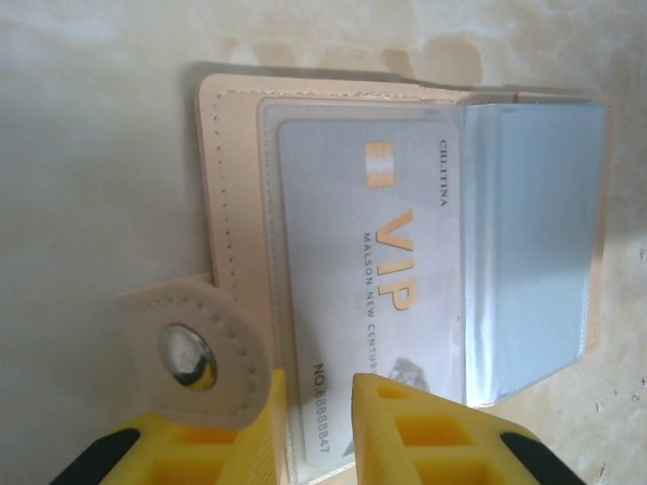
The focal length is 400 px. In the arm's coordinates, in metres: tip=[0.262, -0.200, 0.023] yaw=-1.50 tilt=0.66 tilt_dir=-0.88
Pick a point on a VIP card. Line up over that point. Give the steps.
VIP card: pixel (354, 283)
Spot straight below the gripper: (314, 386)
Gap right in the image ≈ 0.011 m
Gap up in the image ≈ 0.024 m
Image right, in the arm's axes = (cos(yaw), sin(yaw)) = (cos(-1.50), sin(-1.50)) = (0.071, -0.997)
Image up, in the arm's axes = (-sin(yaw), cos(yaw)) = (0.997, 0.071)
Move = gap right × image right + gap up × image up = 0.011 × (0.071, -0.997) + 0.024 × (0.997, 0.071) = (0.025, -0.009) m
Goal = tip + move = (0.262, -0.200) + (0.025, -0.009) = (0.287, -0.209) m
Length of the move = √(0.025² + (-0.009)²) = 0.027 m
Lined up before moving (within 0.02 m)? 0.027 ≥ 0.02, so no
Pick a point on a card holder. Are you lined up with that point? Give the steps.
Card holder: pixel (227, 192)
Spot straight below the gripper: (314, 386)
Gap right in the image ≈ -0.019 m
Gap up in the image ≈ 0.045 m
Image right, in the arm's axes = (cos(yaw), sin(yaw)) = (cos(-1.50), sin(-1.50)) = (0.071, -0.997)
Image up, in the arm's axes = (-sin(yaw), cos(yaw)) = (0.997, 0.071)
Move = gap right × image right + gap up × image up = -0.019 × (0.071, -0.997) + 0.045 × (0.997, 0.071) = (0.044, 0.022) m
Goal = tip + move = (0.262, -0.200) + (0.044, 0.022) = (0.306, -0.178) m
Length of the move = √(0.044² + 0.022²) = 0.049 m
Lined up (within 0.02 m)? 0.049 ≥ 0.02, so no
